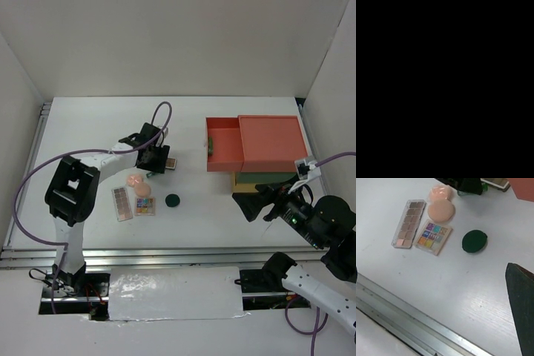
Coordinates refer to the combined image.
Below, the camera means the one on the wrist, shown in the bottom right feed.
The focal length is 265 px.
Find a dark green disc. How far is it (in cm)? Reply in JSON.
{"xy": [474, 240], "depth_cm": 53.3}
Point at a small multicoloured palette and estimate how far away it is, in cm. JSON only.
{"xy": [434, 238], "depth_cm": 58.5}
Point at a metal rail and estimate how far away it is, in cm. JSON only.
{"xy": [421, 325], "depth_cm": 50.5}
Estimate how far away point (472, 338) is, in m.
0.450
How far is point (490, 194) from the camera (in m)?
0.579
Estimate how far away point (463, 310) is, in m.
0.481
